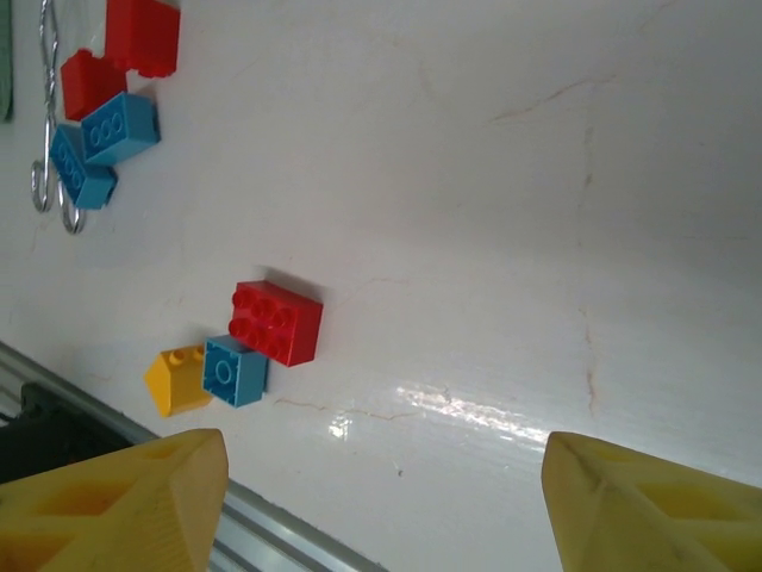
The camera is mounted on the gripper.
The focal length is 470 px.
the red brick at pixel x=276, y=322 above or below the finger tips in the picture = above
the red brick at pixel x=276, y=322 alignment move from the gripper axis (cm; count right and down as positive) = (-5.4, 5.0)
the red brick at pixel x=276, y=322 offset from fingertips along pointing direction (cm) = 13.3
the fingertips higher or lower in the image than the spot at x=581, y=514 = higher
